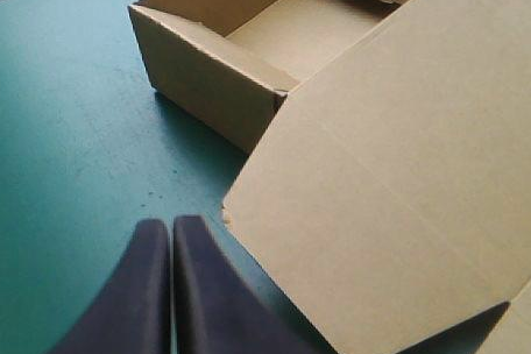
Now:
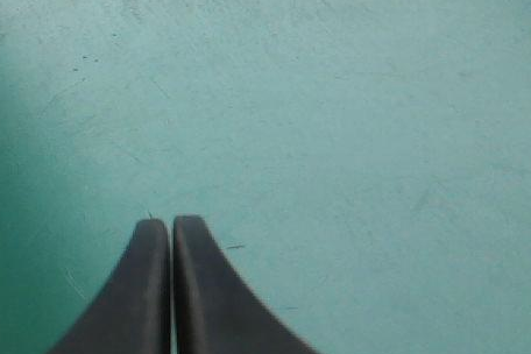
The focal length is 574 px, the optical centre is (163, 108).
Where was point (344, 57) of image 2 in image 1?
hidden
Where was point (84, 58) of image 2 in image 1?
[148, 196]
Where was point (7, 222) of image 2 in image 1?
out of view
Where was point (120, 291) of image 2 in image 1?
on the gripper
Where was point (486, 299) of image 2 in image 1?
out of view
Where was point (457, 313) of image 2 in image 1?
out of view
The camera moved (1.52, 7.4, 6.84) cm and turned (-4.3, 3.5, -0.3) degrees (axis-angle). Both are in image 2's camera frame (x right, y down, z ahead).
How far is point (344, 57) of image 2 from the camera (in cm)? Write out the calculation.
Match in image 1: hidden, so can't triangulate
Estimated depth: about 38.5 cm
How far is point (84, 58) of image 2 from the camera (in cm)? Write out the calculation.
Match in image 1: (148, 196)
Lens distortion: small
Corrected for the turn = (148, 196) rotated by (4.3, -3.5, 0.3) degrees = (113, 152)
Shift in y = 152 - 58 = 94 px
Pixels from centre = 152 - 108 = 44 px
Depth = (focal length * move down - pixels from centre * move ahead) / shift = (574 * 7.4 - 44 * 6.84) / 94 = (4247.6 - 300.96) / 94 = 3946.64 / 94 = 42.0 cm
